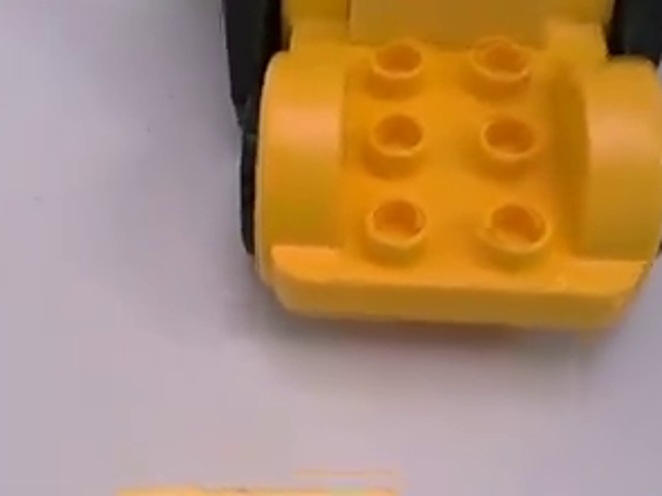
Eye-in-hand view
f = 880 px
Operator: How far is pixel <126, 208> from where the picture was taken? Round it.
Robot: Roughly 6 in from the viewpoint.
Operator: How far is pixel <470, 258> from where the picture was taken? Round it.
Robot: Roughly 5 in from the viewpoint.
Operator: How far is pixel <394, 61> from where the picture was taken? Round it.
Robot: Roughly 6 in from the viewpoint.
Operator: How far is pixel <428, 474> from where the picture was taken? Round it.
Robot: Roughly 5 in from the viewpoint.
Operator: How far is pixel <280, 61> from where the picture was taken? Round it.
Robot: Roughly 5 in from the viewpoint.
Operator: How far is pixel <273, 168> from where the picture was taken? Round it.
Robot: Roughly 5 in from the viewpoint.
